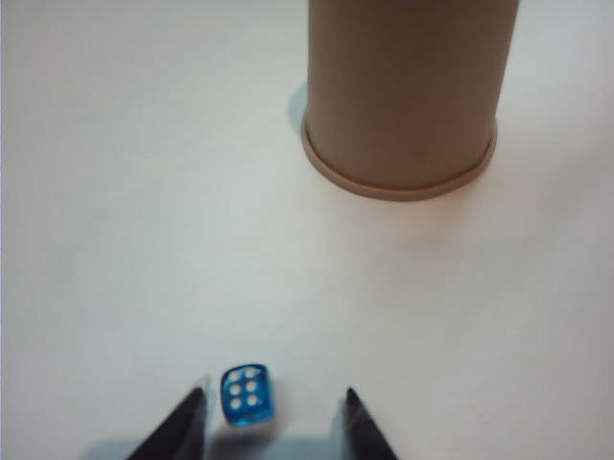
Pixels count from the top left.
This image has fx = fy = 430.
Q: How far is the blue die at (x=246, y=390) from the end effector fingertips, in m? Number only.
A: 0.012
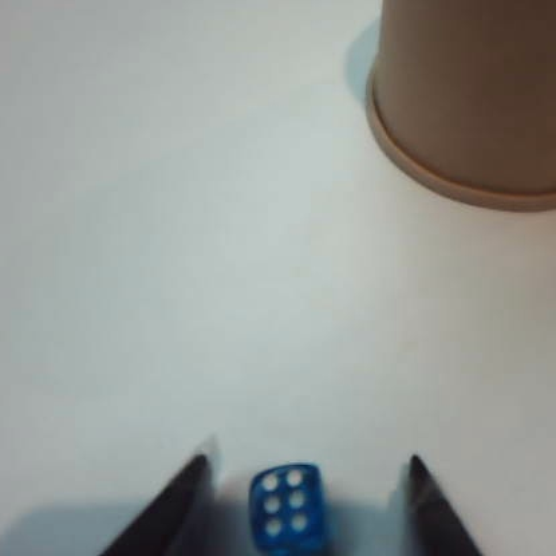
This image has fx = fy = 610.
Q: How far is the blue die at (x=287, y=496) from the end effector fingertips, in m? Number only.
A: 0.004
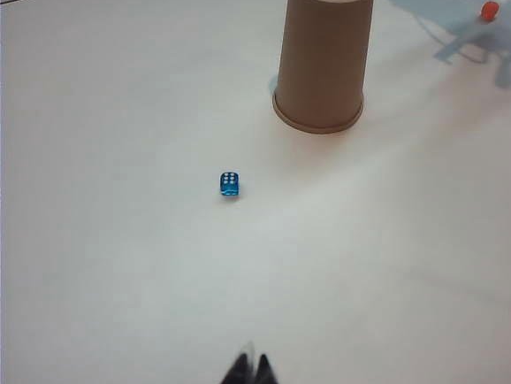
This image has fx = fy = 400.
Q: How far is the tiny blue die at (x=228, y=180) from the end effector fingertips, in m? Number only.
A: 0.179
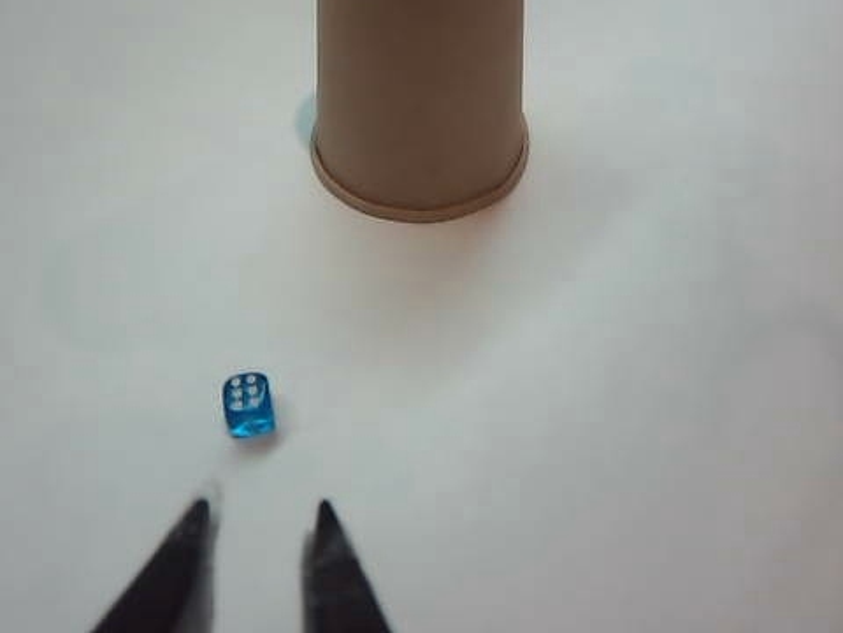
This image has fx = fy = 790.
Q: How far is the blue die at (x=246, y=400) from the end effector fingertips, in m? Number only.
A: 0.101
